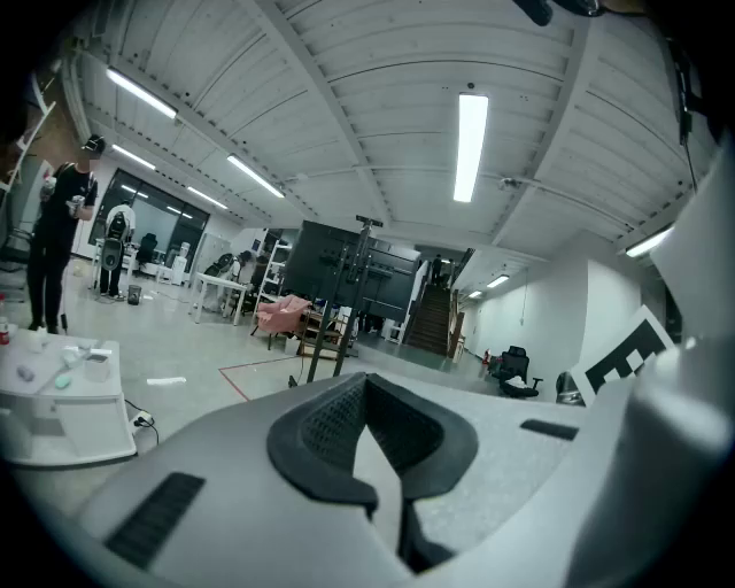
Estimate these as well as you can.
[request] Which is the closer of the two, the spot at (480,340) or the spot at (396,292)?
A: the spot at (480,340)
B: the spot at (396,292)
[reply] B
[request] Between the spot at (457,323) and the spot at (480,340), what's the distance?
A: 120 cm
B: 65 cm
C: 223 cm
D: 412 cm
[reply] A
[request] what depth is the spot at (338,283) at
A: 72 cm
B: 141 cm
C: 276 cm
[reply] B
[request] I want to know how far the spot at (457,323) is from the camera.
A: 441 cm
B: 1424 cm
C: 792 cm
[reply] A
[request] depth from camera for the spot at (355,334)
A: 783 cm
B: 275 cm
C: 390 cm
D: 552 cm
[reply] C
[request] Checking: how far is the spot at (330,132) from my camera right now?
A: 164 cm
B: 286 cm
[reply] A
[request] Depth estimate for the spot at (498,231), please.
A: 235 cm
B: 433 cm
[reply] A
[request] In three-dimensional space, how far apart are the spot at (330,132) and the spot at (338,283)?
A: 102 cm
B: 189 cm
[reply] B
